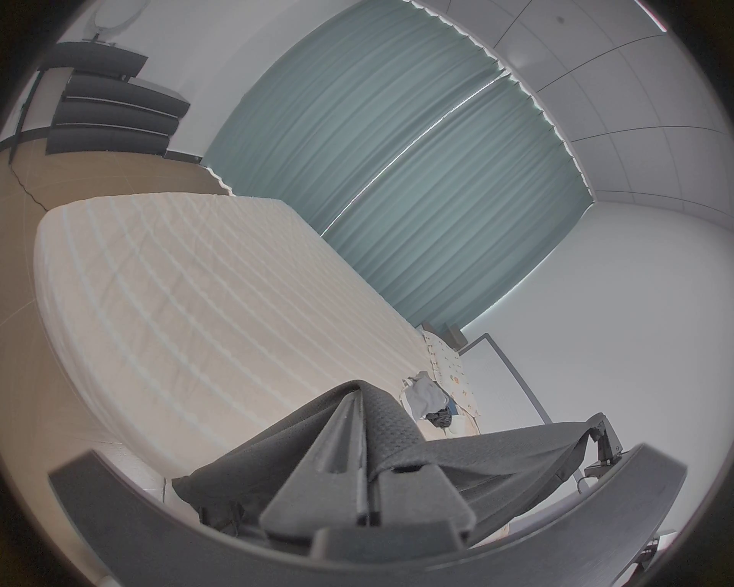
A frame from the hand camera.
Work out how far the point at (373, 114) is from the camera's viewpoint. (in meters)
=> 1.337 m
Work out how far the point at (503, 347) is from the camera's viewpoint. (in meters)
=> 1.406 m
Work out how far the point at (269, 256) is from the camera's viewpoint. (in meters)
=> 0.750 m
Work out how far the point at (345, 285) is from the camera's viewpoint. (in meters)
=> 1.159 m
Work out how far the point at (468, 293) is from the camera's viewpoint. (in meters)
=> 1.879 m
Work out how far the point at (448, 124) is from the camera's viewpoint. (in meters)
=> 1.305 m
